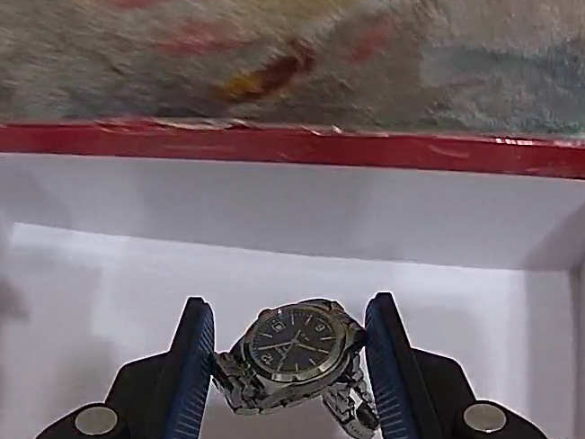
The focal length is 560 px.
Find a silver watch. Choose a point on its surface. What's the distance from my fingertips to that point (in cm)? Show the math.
Where the fingertips would meet: pixel (295, 331), depth ≈ 12.9 cm
Silver watch: pixel (295, 353), depth ≈ 13.0 cm
Ahead = object depth - fingertip depth = 13.0 - 12.9 = 0.1 cm
Right of the fingertips ≈ 0.0 cm
Down from the fingertips ≈ 0.6 cm
Straight-line distance = sqrt(ahead^2 + right^2 + down^2) = sqrt(0.1^2 + 0.0^2 + 0.6^2) = 0.6 cm
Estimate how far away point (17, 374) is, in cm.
25.3
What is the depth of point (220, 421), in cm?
22.4
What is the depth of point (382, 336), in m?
0.105
